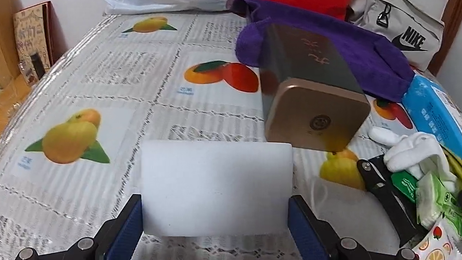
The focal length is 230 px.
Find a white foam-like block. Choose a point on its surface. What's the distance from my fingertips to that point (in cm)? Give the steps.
Where the fingertips would meet: pixel (216, 198), depth ≈ 13.1 cm
White foam-like block: pixel (198, 188), depth ≈ 10.6 cm
Forward = object depth - fingertip depth = 10.6 - 13.1 = -2.5 cm
Right of the fingertips ≈ -0.8 cm
Down from the fingertips ≈ -1.1 cm
Total distance = √(forward² + right² + down²) = √((-2.5)² + (-0.8)² + (-1.1)²) = 2.8 cm
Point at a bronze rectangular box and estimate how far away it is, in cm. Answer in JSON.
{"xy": [316, 105], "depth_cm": 15.2}
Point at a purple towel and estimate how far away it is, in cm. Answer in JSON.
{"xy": [385, 62], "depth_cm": 35.3}
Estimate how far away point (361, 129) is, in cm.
21.6
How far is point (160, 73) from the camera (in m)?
0.238
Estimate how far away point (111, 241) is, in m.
0.070
